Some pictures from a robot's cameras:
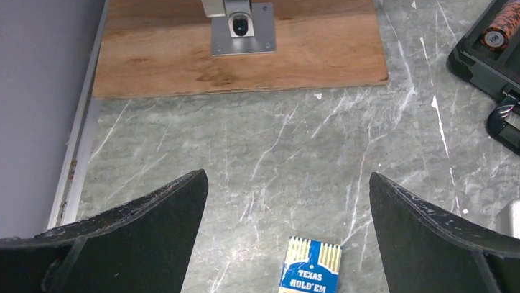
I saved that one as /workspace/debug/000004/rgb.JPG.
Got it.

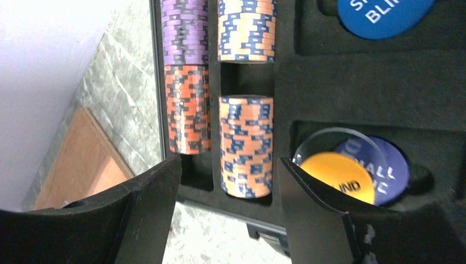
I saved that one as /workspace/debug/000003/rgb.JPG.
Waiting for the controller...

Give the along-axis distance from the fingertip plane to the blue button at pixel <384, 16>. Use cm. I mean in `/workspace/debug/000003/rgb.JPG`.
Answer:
Roughly 5.5 cm ahead of the tips.
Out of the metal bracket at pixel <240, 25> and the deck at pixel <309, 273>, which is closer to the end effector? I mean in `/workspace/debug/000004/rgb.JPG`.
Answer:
The deck is nearest.
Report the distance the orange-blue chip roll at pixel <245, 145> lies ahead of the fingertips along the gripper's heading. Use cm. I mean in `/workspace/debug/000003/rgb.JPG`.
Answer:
Around 1.2 cm to go.
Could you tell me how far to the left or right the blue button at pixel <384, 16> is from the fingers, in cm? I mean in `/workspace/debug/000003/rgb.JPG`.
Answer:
That's 9.0 cm right.
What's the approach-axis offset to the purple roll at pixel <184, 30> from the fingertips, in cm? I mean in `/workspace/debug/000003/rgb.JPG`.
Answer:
The purple roll at pixel <184, 30> is 7.9 cm ahead.
